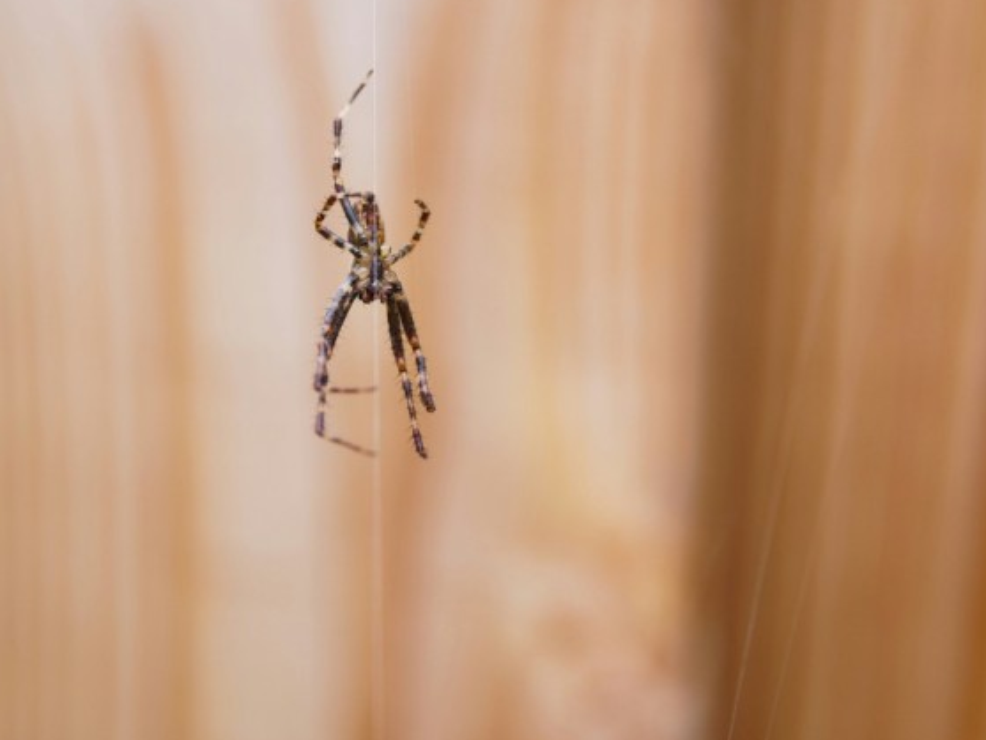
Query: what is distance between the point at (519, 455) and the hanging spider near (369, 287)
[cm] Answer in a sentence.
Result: The real-world distance between the point at (519, 455) and the hanging spider near (369, 287) is approximately 1.7 cm.
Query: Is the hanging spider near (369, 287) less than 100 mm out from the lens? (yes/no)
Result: yes
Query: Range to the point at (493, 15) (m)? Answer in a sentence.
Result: The point at (493, 15) appears at a camera distance of 0.065 m.
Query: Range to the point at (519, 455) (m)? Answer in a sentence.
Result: The distance from the camera to the point at (519, 455) is 0.068 m.
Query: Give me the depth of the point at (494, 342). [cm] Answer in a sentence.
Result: From the lens, the point at (494, 342) is about 6.8 cm away.
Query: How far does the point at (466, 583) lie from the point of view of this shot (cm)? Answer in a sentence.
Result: From where the picture was taken, the point at (466, 583) is about 6.9 cm away.
